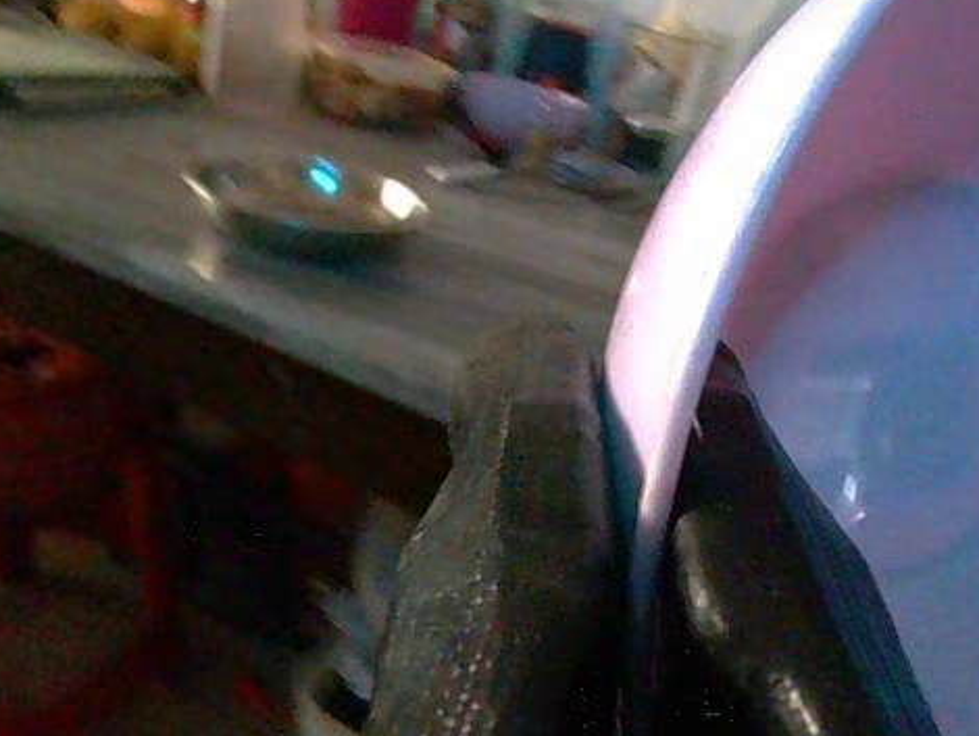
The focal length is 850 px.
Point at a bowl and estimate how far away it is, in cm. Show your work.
Location: (507, 107)
Endpoints: (462, 99), (575, 133)
Apparent size = sqrt((575 - 462)^2 + (133 - 99)^2) = 118 px
Physical size: about 12.7 cm
Depth = focal length * physical size / apparent size = 850 * 12.7 / 118 = 91.5 cm
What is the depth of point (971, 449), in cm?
13.6
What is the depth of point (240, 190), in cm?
51.7
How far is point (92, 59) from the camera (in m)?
0.760
